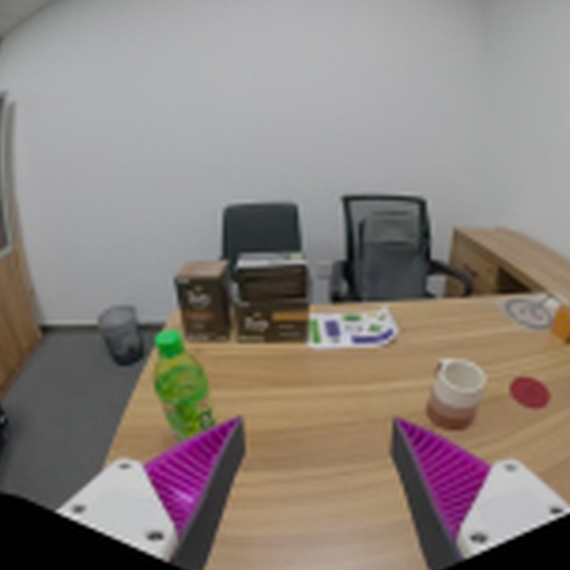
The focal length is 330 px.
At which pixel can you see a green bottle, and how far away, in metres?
[179,383], 0.337 metres

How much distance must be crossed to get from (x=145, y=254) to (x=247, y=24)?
57.00 inches

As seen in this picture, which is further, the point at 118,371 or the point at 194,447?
the point at 118,371

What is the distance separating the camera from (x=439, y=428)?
42.7cm

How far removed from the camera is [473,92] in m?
1.480

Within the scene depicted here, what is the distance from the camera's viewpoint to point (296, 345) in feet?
2.160

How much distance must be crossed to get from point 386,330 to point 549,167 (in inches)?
54.09

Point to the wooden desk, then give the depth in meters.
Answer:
[326, 402], 0.506 meters

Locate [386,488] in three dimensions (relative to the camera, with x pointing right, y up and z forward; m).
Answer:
(0.123, -0.258, 0.345)

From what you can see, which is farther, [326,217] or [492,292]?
[326,217]

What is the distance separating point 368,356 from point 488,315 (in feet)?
1.231

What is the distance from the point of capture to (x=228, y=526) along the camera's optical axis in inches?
12.07

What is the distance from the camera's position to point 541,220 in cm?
128.6

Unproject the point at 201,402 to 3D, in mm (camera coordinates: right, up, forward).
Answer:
(-98, -133, 356)

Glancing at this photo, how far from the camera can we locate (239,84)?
58.83 inches

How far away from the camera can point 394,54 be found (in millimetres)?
1416

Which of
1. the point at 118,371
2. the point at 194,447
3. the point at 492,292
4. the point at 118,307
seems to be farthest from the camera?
the point at 118,307

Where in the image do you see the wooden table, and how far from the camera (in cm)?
[307,439], 43.6 cm

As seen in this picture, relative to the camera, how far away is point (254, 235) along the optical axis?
157.6cm

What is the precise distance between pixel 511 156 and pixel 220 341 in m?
1.824

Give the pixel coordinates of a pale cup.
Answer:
(458,386)
